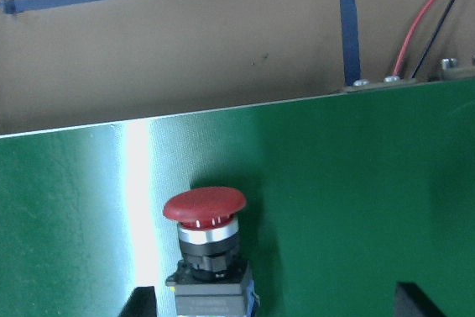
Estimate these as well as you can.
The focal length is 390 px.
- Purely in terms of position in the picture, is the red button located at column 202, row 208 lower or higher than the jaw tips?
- Higher.
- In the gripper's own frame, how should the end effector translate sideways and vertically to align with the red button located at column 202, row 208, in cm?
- Left by 3.1 cm and up by 2.9 cm.
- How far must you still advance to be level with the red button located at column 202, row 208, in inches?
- 0.9 in.
